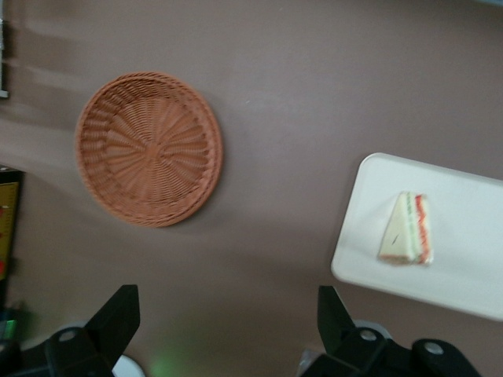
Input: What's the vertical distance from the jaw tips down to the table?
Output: The tips are 0.462 m up.
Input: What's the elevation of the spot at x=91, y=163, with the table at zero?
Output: It's 0.036 m up.
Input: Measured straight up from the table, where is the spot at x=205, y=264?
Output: It's 0.000 m up.
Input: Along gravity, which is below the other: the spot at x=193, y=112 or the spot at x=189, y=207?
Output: It's the spot at x=193, y=112.
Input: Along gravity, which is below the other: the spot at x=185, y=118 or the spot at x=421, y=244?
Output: The spot at x=185, y=118 is lower.
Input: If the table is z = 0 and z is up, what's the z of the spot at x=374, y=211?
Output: It's 0.000 m up.
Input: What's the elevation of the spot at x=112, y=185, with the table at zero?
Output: It's 0.021 m up.
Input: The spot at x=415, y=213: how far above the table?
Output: Its height is 0.040 m.
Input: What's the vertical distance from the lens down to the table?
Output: It's 0.616 m up.
